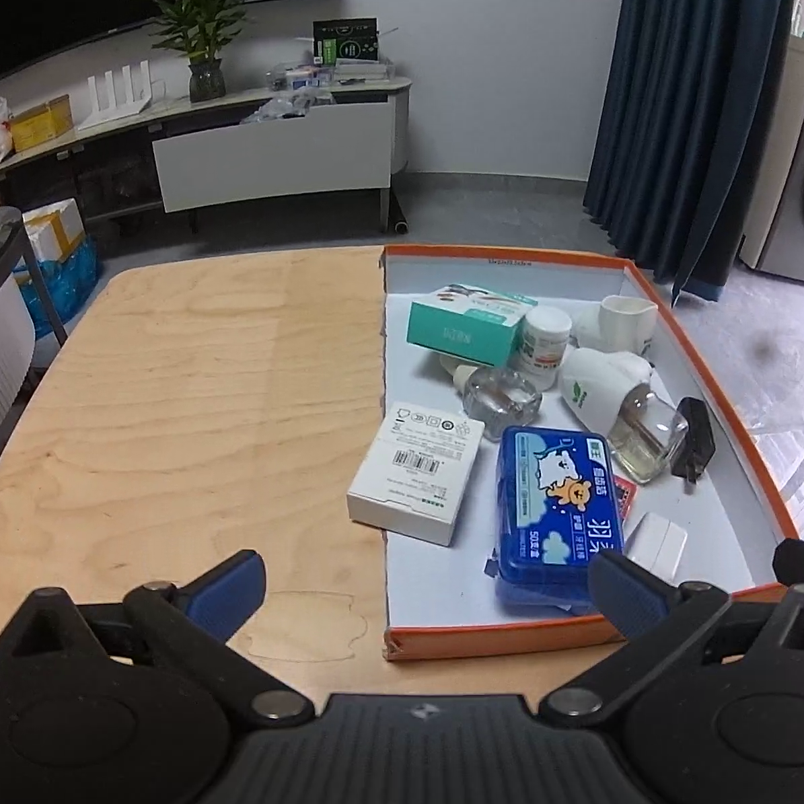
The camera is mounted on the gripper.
Operator: To get the blue tin at pixel <562, 502> over to the white box at pixel <414, 479>, would it have to go right or left in the image?
Robot: left
Operator: Does the white box at pixel <414, 479> come in wider than 13 centimeters? True or false?
Robot: False
Operator: To get to the white jar, must the white box at pixel <414, 479> move right or left in the picture?
Robot: right
Operator: Starting from the white jar, which way in the image do you go to reach the white box at pixel <414, 479>: up or down?
Robot: down
Operator: Picture-wise, does getting the teal carton at pixel <465, 327> to the white box at pixel <414, 479> require moving it down or up?
Robot: down
Operator: Is the teal carton at pixel <465, 327> down or up from the blue tin at pixel <562, 502> as it appears in the image?
Robot: up
